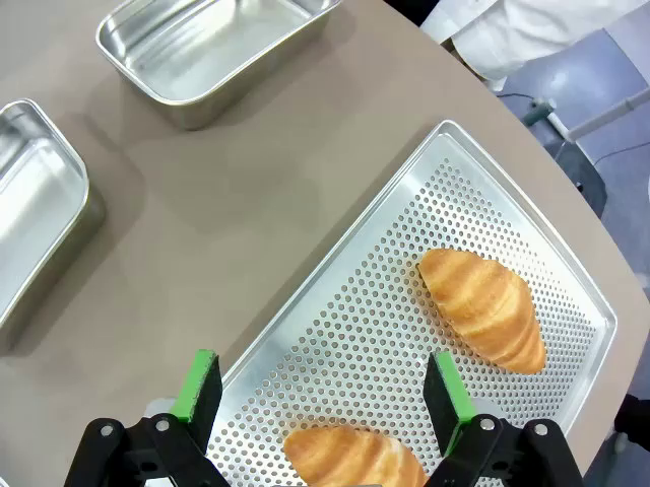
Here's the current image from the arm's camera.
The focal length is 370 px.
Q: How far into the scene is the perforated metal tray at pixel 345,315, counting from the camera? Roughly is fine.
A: 27 cm.
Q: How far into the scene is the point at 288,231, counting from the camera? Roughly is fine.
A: 27 cm.
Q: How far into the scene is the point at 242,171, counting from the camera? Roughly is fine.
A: 27 cm.
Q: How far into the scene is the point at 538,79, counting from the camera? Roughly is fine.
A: 156 cm.
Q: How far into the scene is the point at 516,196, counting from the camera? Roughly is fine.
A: 31 cm.
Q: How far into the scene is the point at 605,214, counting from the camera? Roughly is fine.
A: 152 cm.
